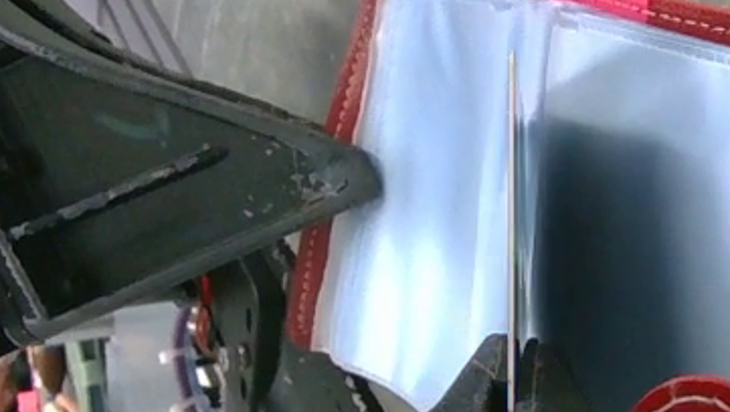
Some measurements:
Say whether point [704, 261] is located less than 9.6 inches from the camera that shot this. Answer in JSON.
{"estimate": true}

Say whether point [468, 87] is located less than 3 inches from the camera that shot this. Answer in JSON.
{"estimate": false}

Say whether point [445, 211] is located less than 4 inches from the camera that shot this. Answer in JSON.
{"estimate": false}

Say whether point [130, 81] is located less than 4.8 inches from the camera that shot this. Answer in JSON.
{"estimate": false}

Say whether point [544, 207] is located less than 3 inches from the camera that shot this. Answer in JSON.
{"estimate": false}

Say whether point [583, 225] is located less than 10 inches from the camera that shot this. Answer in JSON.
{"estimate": true}

